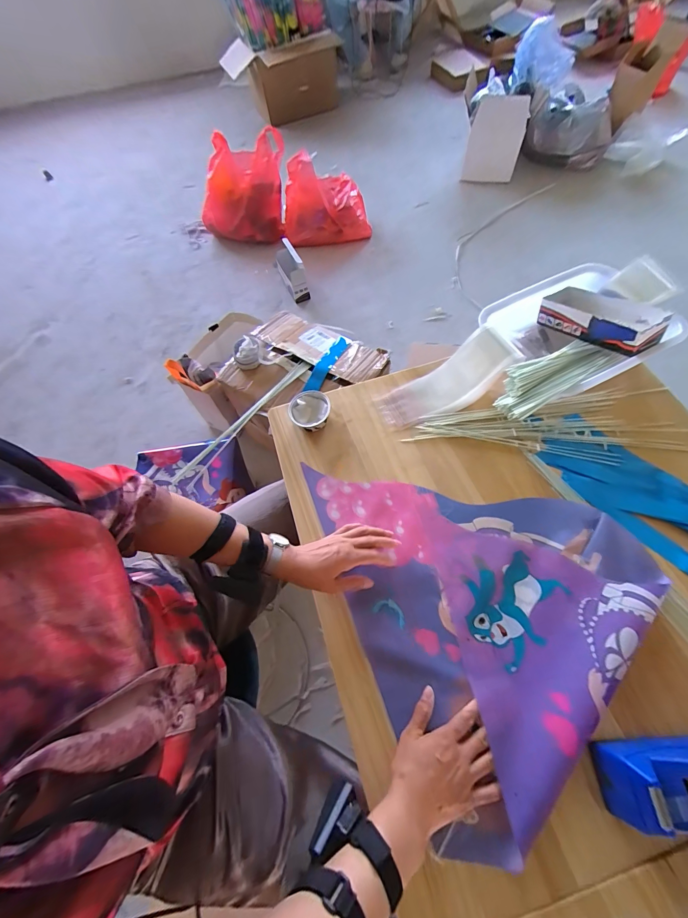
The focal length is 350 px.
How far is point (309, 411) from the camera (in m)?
0.68
